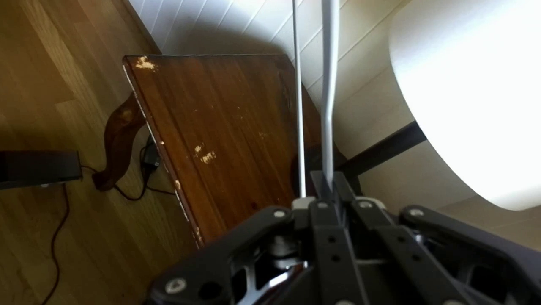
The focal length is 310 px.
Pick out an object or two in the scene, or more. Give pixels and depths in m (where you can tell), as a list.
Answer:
- lampshade [473,106]: 0.272 m
- table [228,127]: 0.543 m
- coat hanger [329,84]

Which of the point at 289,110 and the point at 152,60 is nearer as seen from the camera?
the point at 152,60

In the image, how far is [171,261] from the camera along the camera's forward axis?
0.879 meters

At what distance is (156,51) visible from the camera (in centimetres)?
118.1

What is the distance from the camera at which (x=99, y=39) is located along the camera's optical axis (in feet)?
3.527

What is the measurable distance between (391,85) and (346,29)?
0.509ft

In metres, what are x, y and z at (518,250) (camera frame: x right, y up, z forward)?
(0.078, -0.030, 0.099)

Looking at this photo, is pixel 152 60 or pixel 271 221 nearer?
pixel 271 221

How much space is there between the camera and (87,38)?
1.053 meters

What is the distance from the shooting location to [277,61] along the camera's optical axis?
0.700m

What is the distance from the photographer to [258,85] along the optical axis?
63.1 centimetres

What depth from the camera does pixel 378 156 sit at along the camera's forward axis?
48.1cm

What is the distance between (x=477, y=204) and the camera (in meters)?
0.601

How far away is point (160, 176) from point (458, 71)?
0.870 m

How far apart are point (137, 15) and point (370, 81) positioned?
3.227ft

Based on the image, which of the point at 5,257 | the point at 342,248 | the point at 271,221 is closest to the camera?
the point at 342,248

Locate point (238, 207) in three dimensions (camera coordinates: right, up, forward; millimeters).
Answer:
(-54, -82, 486)

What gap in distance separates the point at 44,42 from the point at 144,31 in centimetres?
33.8
